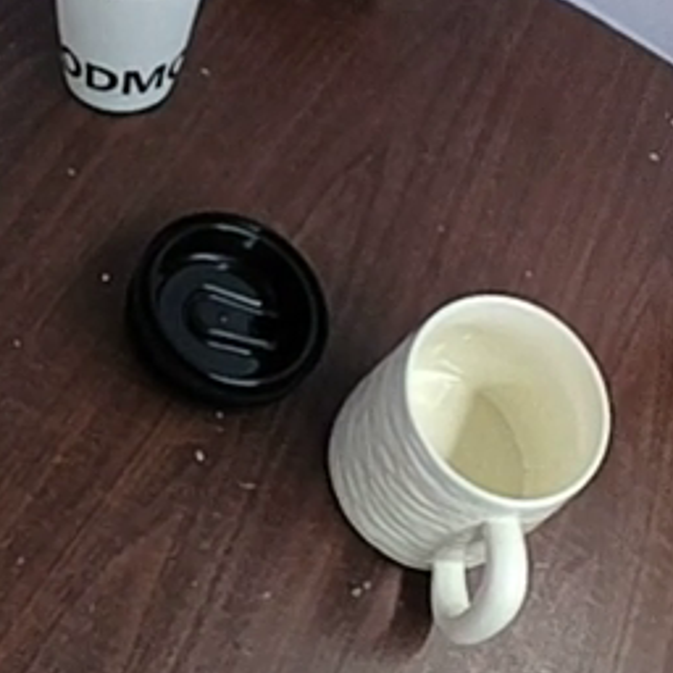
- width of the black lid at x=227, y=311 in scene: 8.8 centimetres.
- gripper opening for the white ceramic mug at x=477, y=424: 12.0 centimetres.
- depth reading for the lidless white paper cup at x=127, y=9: 40.0 centimetres.
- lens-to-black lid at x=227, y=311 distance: 39.6 centimetres.
